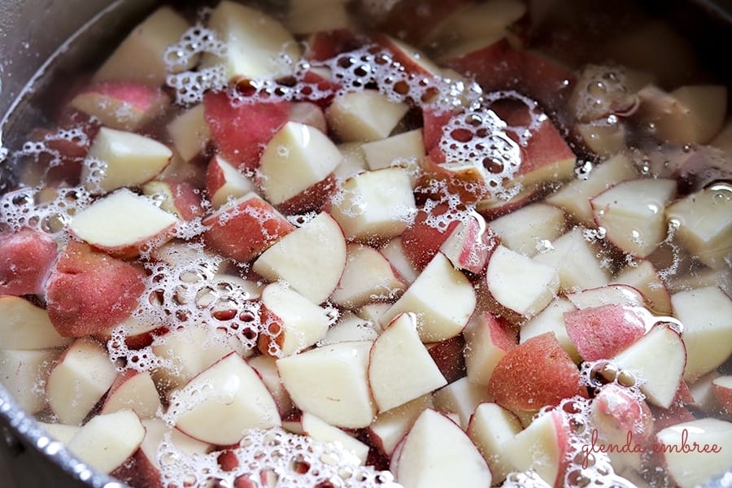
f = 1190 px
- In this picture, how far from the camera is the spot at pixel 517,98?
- 45.5 cm
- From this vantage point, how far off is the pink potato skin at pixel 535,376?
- 36.3 cm
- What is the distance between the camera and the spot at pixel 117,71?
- 45.7 cm
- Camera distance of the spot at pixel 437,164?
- 42.0 cm
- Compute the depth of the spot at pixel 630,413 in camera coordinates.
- 36.0 cm
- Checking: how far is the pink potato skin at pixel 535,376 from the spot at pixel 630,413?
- 3.0 cm
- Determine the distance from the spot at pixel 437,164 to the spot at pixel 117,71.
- 13.2 cm
